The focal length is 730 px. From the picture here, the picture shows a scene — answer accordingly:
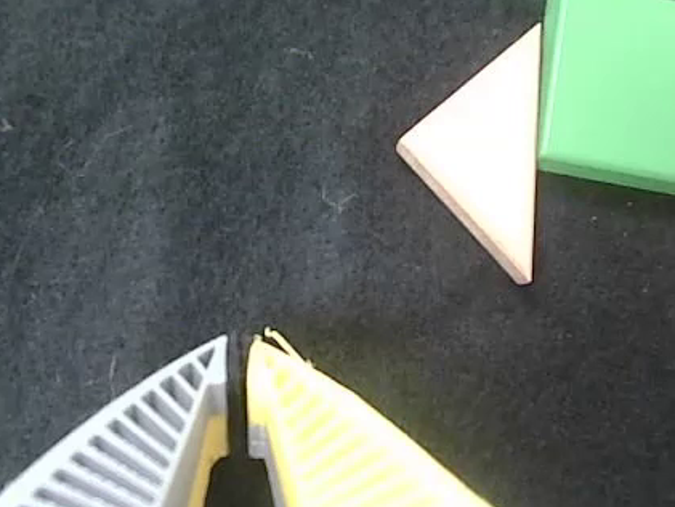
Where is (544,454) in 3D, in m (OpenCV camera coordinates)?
(0.038, 0.037, 0.140)

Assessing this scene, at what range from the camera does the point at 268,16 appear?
0.463 ft

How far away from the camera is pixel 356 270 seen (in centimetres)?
14.0

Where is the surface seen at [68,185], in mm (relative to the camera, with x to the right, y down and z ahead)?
(-51, -13, 135)

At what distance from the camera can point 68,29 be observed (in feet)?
0.450

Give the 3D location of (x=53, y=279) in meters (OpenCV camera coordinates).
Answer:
(-0.053, 0.005, 0.134)

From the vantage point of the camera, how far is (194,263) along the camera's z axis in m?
0.136

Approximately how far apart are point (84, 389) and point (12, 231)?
3.3cm

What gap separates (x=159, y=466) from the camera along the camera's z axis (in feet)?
0.317

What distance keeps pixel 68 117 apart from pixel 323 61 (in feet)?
0.165

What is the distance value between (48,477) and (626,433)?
10.4 centimetres

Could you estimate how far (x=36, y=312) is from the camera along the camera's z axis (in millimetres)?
133

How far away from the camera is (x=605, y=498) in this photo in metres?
0.141

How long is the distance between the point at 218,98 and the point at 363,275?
0.044m

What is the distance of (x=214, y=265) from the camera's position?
0.449 feet

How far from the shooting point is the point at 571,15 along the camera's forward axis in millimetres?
140

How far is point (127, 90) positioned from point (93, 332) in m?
0.047
